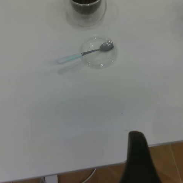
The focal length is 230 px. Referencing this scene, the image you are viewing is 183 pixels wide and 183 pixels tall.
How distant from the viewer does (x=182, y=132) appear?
473 mm

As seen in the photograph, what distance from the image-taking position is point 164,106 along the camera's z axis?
0.498 meters

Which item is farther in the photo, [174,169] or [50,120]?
[174,169]

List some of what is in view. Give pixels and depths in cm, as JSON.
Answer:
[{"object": "spoon", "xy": [88, 53], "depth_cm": 56.3}]

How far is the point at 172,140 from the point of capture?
467mm

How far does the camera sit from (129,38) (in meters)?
0.580

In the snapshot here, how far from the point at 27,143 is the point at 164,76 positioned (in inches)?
13.01

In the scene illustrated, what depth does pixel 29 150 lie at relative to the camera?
1.532ft

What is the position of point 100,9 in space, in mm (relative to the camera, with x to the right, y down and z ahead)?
(23, -205, 585)

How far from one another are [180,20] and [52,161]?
1.523ft

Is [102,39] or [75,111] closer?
[75,111]

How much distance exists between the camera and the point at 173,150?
124.7cm

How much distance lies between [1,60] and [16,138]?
19.6 cm

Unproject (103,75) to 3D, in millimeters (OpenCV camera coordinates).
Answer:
(28, -36, 535)

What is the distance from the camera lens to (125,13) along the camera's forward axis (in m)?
0.615

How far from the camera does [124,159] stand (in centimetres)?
9.5

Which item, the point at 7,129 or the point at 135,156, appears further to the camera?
the point at 7,129

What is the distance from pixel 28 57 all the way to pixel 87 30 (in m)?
0.163
